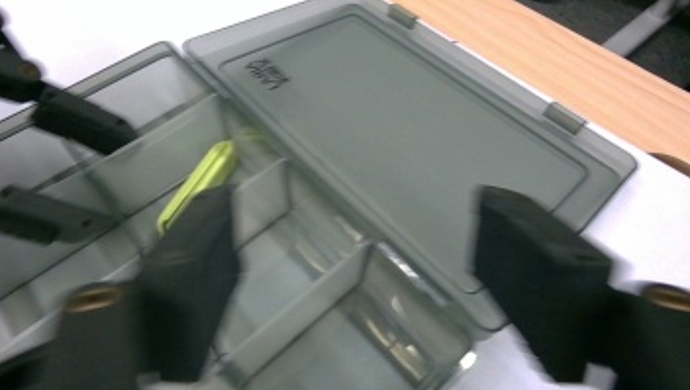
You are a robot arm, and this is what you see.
(1) Identify the one closer to the camera: the spot at pixel [514, 179] or the spot at pixel [349, 371]. Answer in JSON.
Solution: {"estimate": "spot at pixel [349, 371]"}
(2) Depth-wise, how much farther is the spot at pixel [87, 20] than the spot at pixel [665, 257] in m? Answer in JSON.
Solution: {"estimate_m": 0.072}
(3) What's the distance to the spot at pixel [498, 165] from the camera position in m? Answer in JSON.
Solution: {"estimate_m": 0.227}
